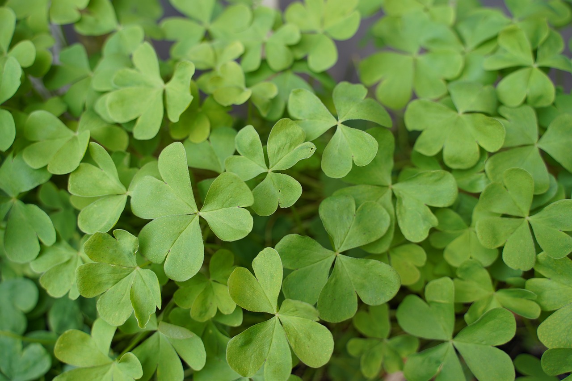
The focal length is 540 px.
To grasp the shamrock at (185,213), what opening width is needed? A rough figure will do. Don't use digits.
Answer:
twenty-one millimetres
Estimate the distance from the camera to the shamrock at (185,213). A rough figure will do. Don't use digits.
Answer:
ninety-six millimetres
